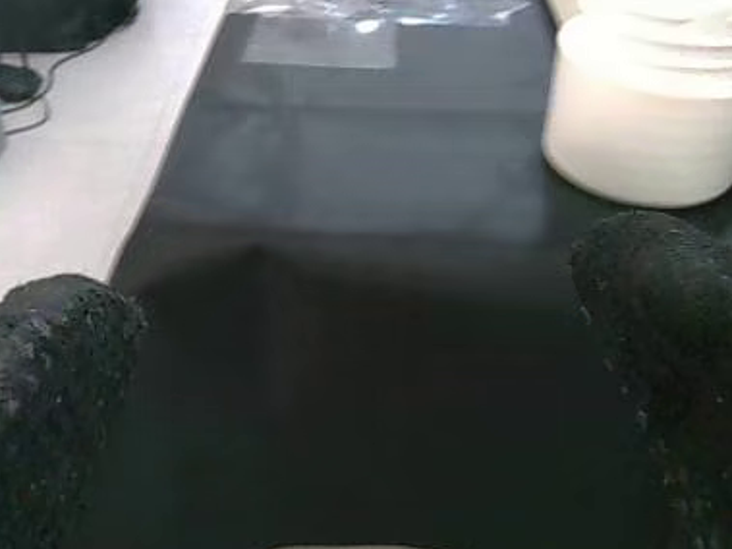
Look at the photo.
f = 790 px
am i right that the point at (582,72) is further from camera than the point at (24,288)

yes

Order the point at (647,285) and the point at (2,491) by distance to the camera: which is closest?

the point at (2,491)

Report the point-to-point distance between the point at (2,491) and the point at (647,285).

~6.9 cm

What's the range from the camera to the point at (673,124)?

~22.9 cm

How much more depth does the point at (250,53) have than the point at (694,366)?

~25.0 cm

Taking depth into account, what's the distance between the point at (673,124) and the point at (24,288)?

~19.4 cm

